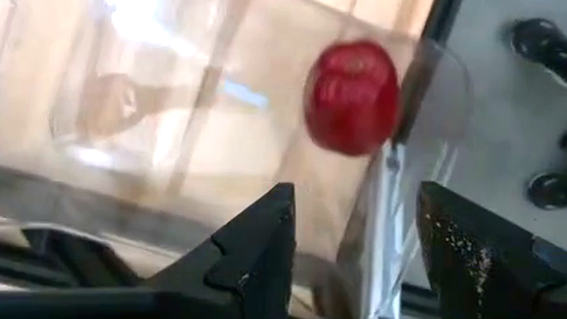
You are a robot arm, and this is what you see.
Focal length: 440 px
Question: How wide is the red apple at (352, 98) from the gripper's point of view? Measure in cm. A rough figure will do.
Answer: 6 cm

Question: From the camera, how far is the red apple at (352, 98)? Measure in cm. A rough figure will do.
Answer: 27 cm

